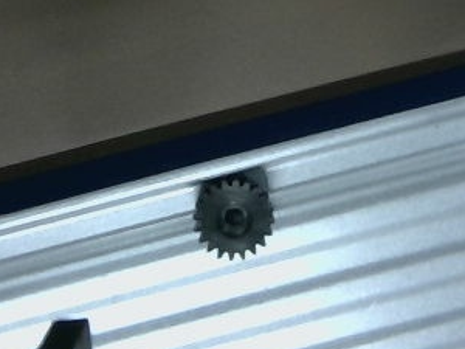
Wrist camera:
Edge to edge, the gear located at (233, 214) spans 2.0 centimeters.
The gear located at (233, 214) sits 19.1 centimeters from the camera.
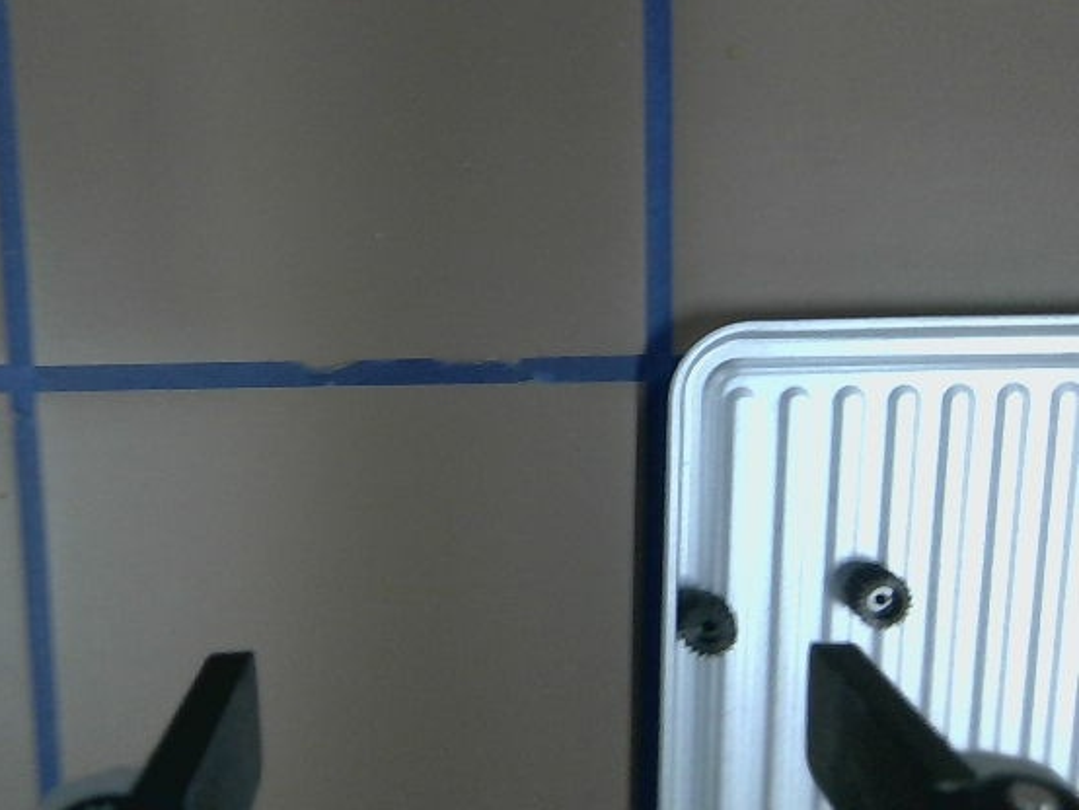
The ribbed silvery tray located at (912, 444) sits 33.9 centimeters from the camera.
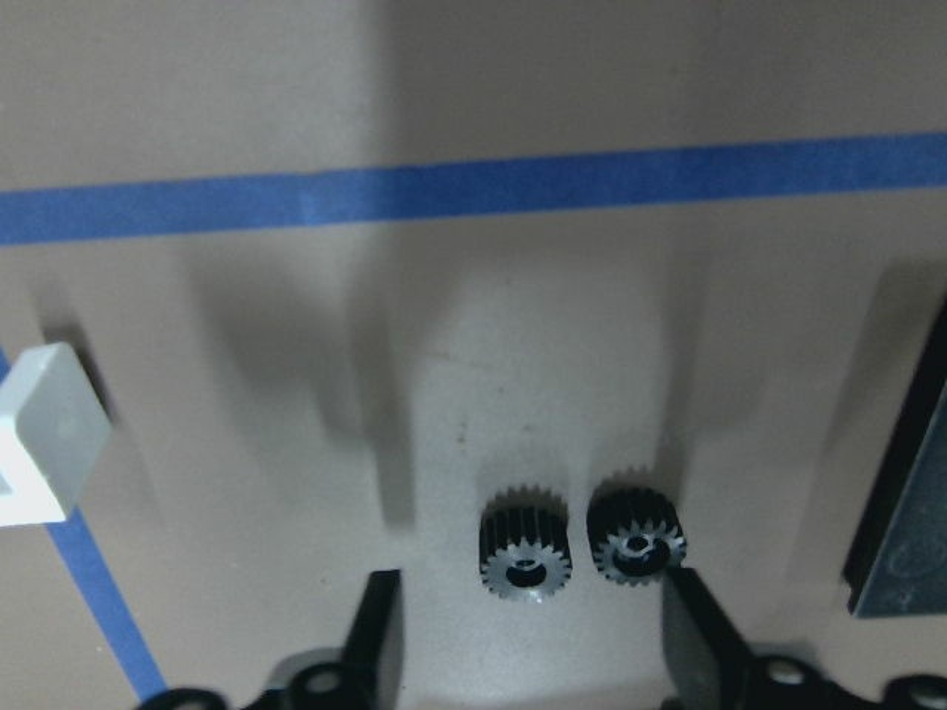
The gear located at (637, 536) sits 15.8 centimeters from the camera.
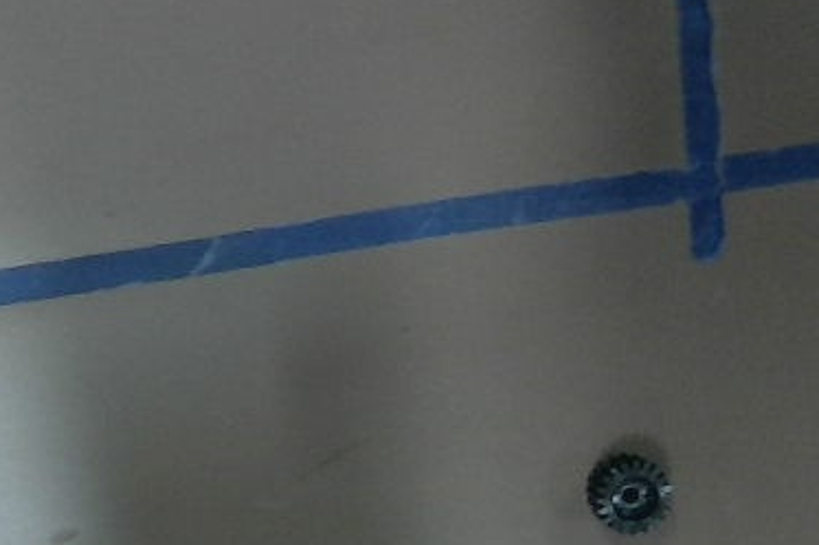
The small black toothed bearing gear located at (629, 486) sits 29.3 centimeters from the camera.
